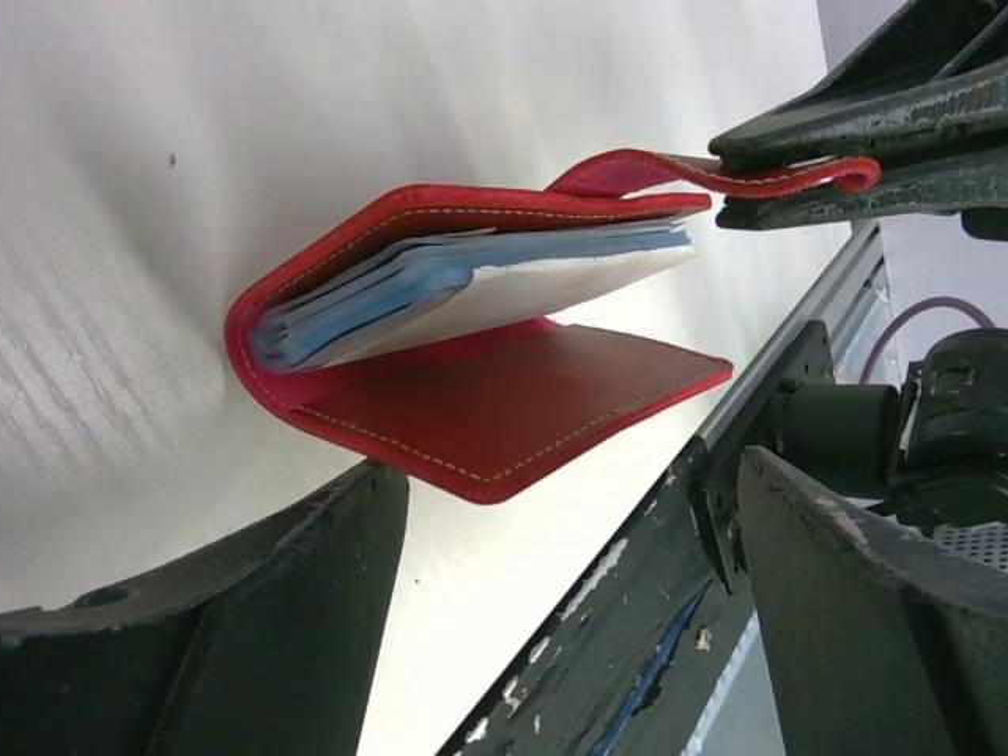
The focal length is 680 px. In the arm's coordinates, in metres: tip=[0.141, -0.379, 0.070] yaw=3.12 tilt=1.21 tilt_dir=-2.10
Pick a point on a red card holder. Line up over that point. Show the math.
Red card holder: pixel (478, 408)
Where the gripper would land: (391, 459)
Offset right in the picture ≈ -0.019 m, ignoring height (the point only appears right of the landing spot because of the viewpoint)
Offset up in the picture ≈ 0.013 m
Picture right, in the arm's axes = (cos(yaw), sin(yaw)) = (cos(3.12), sin(3.12)) = (-1.000, 0.022)
Picture up, in the arm's axes = (-sin(yaw), cos(yaw)) = (-0.022, -1.000)
Move = offset right * picture right + offset up * picture up = -0.019 * (-1.000, 0.022) + 0.013 * (-0.022, -1.000) = (0.019, -0.013) m
Target = tip + move = (0.141, -0.379) + (0.019, -0.013) = (0.160, -0.392) m
Length of the move = sqrt(0.019^2 + (-0.013)^2) = 0.023 m
Lined up to begin with (within 0.02 m)? 0.023 >= 0.02, so no
